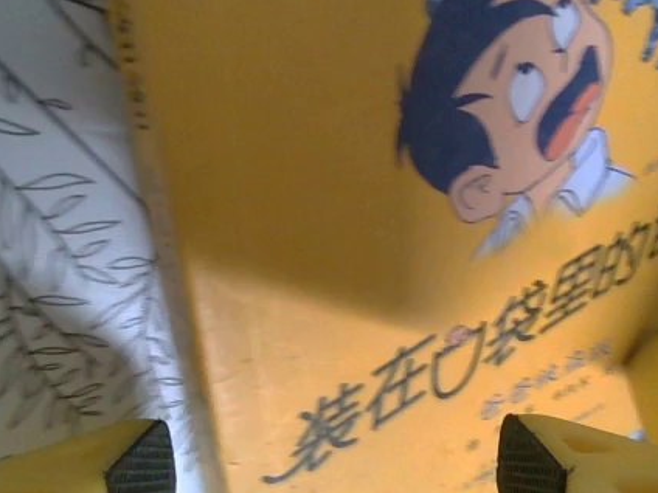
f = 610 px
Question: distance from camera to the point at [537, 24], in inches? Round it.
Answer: Approx. 4 inches.

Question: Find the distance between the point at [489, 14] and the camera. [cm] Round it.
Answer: Approx. 9 centimetres.

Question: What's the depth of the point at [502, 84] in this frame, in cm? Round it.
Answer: Approx. 9 centimetres.

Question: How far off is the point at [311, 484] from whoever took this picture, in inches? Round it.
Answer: Approx. 4 inches.

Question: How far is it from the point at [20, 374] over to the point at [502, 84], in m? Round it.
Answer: Approx. 0.08 metres.

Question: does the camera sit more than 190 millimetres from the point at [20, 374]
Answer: Nope.

